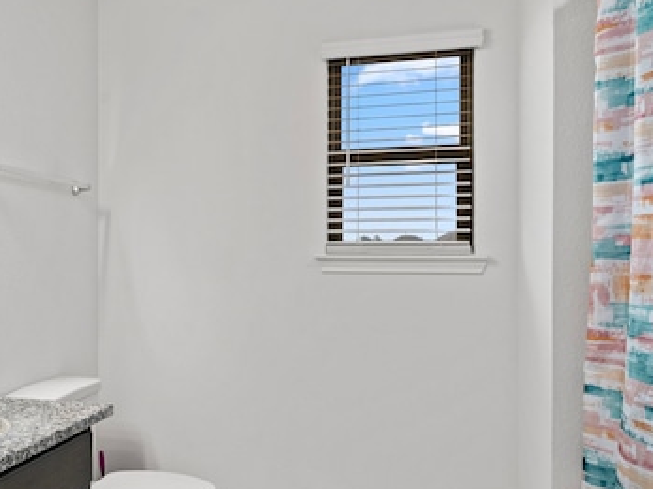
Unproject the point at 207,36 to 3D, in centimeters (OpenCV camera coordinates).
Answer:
(-53, -92, 271)

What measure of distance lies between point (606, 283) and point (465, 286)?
0.91m

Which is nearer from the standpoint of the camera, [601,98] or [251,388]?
[601,98]

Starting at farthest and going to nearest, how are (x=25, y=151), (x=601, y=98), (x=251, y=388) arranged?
(x=251, y=388)
(x=25, y=151)
(x=601, y=98)

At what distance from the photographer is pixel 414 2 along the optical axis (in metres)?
2.58

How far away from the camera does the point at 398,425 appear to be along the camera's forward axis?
2.56 m

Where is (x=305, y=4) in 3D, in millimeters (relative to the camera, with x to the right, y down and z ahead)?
(-96, -1017, 2649)

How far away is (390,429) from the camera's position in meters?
2.57

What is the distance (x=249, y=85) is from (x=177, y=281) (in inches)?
36.0

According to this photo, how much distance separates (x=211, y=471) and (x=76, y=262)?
1.10m

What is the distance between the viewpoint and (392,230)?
8.53ft

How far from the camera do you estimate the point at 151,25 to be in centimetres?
275

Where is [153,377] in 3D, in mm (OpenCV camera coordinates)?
(-786, 600, 2719)

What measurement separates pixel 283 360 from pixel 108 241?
97cm

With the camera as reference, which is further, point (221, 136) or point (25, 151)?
point (221, 136)

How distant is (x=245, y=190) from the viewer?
2662mm

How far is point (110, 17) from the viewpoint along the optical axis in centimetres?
279

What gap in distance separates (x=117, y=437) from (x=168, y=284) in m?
0.75

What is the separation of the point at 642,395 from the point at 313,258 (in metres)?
1.44

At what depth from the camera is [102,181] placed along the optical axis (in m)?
2.76

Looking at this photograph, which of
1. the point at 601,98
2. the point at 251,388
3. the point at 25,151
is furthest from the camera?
the point at 251,388

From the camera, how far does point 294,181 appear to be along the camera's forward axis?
8.65ft

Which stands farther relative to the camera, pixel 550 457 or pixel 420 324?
pixel 420 324
